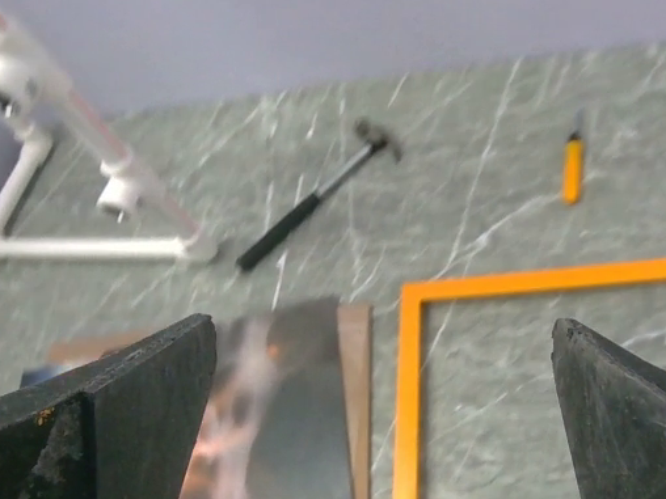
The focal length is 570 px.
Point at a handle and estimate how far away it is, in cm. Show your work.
Position in the image: (296, 215)
Edge pixels: (240, 267), (318, 196)
Size in the image = √((318 − 240)² + (267 − 196)²) = 105 px
Physical size ≈ 12.3 cm
Distance from the camera = focal length × physical size ÷ size in the image = 570 × 12.3 ÷ 105 = 66.8 cm
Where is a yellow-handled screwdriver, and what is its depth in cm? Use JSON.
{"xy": [574, 146], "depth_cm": 62.5}
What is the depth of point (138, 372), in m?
0.106
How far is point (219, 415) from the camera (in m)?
0.578
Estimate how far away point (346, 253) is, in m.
0.646
